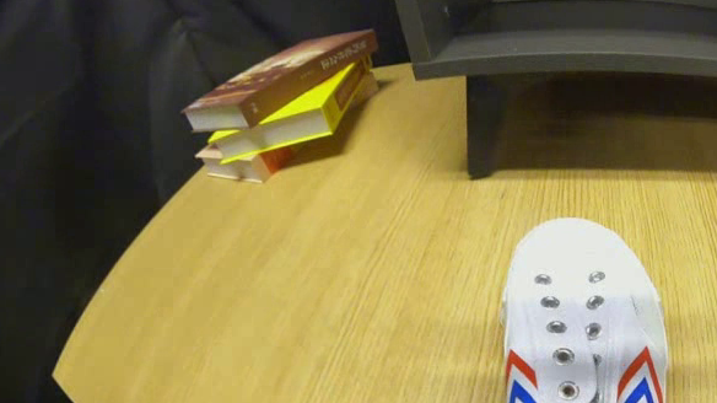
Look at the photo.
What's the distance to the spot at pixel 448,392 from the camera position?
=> 18.0 cm.
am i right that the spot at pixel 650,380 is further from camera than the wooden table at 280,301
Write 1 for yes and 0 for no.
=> 0
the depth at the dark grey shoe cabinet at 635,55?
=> 17.6 cm.
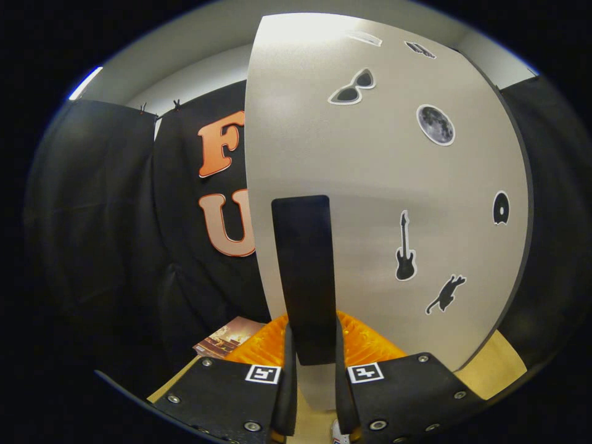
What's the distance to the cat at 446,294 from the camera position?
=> 16.0 cm.
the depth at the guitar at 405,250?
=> 15.5 cm.
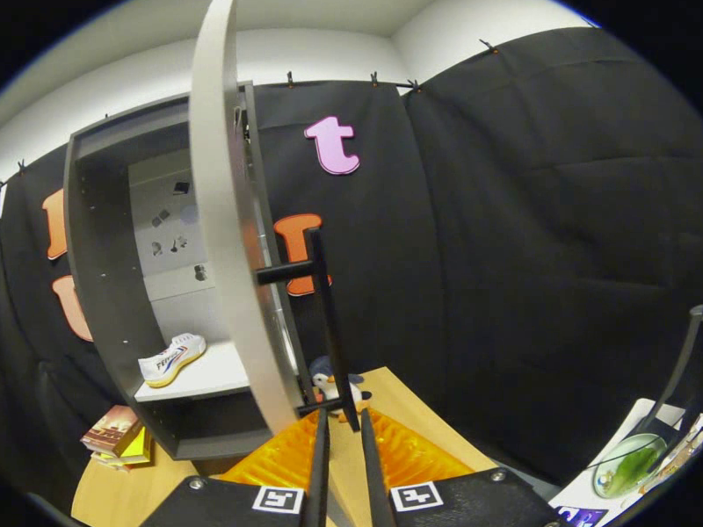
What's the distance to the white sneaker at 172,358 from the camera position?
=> 45.1 cm.
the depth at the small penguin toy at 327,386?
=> 64.9 cm.
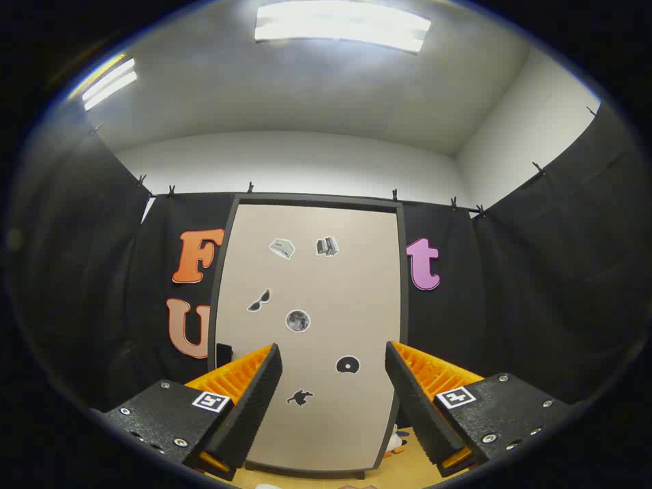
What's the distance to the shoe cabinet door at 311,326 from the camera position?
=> 39.0 cm.
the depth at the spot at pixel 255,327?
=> 38.6 cm.
